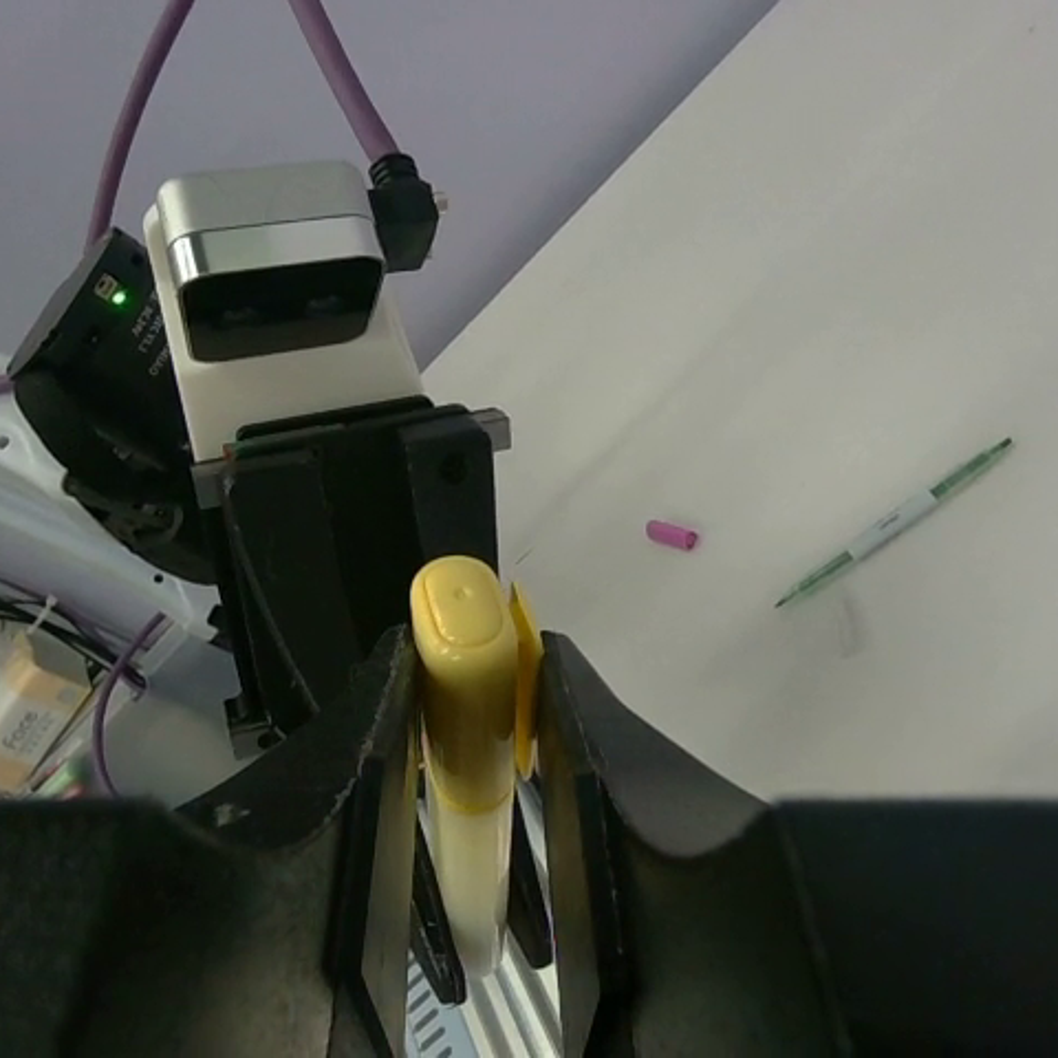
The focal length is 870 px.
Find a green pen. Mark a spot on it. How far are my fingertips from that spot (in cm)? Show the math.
Where the fingertips would meet: at (481, 651), depth ~ 14.9 cm
Green pen: at (891, 523), depth ~ 43.1 cm
Ahead = object depth - fingertip depth = 43.1 - 14.9 = 28.2 cm
Right of the fingertips ~ 20.2 cm
Down from the fingertips ~ -2.7 cm
Straight-line distance = sqrt(ahead**2 + right**2 + down**2) = sqrt(28.2**2 + 20.2**2 + (-2.7)**2) = 34.8 cm
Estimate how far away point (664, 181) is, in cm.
71.6
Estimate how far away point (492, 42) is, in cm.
70.9
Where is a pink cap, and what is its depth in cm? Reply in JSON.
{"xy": [671, 536], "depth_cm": 51.7}
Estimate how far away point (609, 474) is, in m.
0.584
